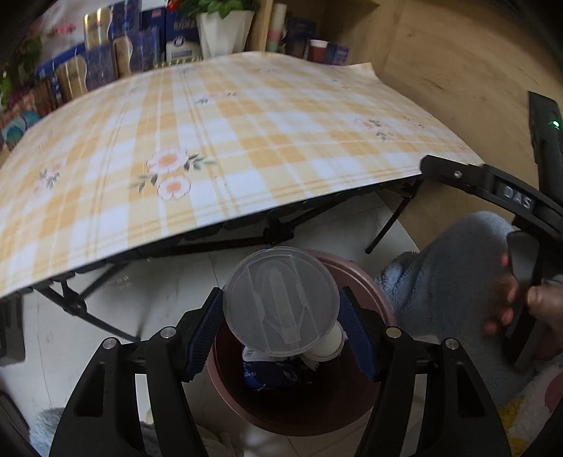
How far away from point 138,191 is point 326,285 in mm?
152

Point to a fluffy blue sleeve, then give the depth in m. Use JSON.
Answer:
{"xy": [450, 278], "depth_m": 0.241}

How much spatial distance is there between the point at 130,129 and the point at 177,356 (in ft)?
0.83

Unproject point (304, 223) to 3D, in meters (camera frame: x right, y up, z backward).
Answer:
(0.089, 0.037, -0.785)

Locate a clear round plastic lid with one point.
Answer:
(282,301)

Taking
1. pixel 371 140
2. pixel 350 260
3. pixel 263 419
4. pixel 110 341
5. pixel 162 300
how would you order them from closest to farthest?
pixel 110 341, pixel 263 419, pixel 371 140, pixel 162 300, pixel 350 260

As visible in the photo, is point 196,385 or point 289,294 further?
point 196,385

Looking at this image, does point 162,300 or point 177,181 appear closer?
point 177,181

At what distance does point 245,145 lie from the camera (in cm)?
18.6

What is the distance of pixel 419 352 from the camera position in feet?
0.21

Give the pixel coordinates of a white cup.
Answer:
(326, 343)

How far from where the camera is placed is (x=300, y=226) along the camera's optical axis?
77.4cm

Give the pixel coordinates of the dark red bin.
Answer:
(359,415)

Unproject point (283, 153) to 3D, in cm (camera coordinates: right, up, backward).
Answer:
(0.3, 7.2, -18.7)

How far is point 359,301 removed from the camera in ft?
1.03

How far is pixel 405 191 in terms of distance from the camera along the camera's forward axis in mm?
490

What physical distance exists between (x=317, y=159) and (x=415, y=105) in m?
0.60

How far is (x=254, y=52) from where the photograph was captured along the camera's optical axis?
1.554ft

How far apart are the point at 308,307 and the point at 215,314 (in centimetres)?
5.3

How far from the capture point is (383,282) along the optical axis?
0.38 meters

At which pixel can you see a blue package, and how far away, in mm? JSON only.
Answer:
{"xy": [271, 369], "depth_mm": 283}

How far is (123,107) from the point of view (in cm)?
22.7
